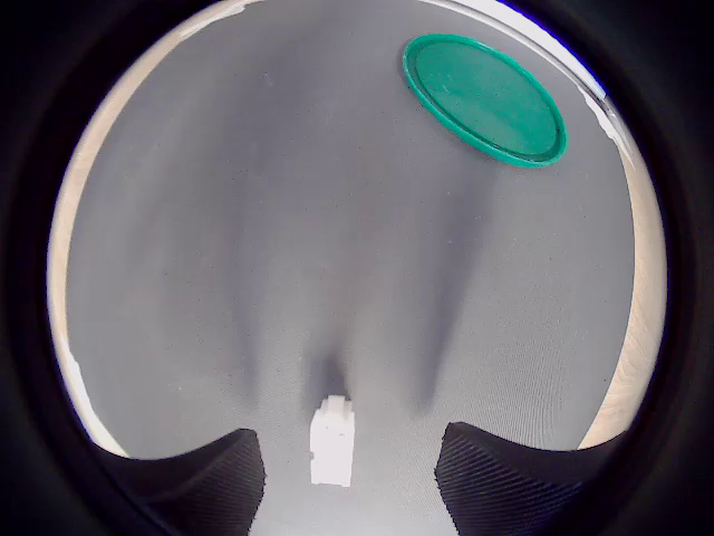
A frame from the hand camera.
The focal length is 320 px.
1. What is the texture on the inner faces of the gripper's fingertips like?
They are covered in fine, closely spaced ridges.
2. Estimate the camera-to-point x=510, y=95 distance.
0.102 m.
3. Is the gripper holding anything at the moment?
No, nothing
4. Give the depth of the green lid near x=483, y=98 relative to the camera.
0.102 m.
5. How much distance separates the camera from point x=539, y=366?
0.099 m.
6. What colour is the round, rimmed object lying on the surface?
Green
